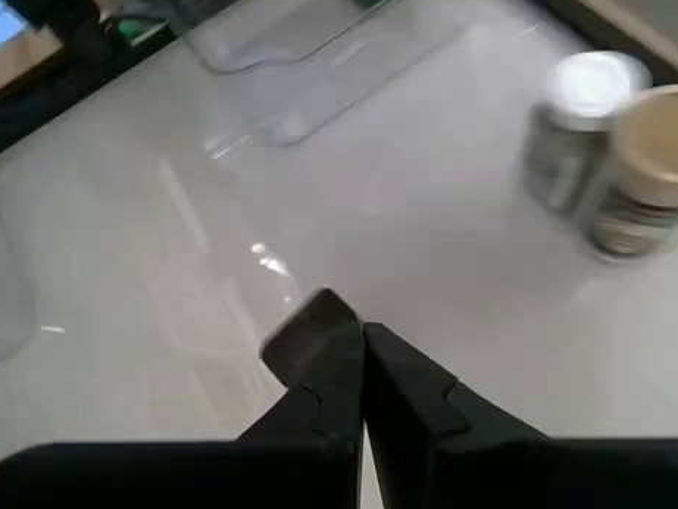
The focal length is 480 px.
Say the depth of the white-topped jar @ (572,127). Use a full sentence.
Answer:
The white-topped jar @ (572,127) is at a depth of 0.273 m.
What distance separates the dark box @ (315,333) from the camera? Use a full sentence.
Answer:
Seen from the camera, the dark box @ (315,333) lies at a depth of 0.353 m.
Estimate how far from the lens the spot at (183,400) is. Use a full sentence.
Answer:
The depth of the spot at (183,400) is 0.355 m.
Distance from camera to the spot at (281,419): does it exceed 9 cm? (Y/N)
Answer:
N
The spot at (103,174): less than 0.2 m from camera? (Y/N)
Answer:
N
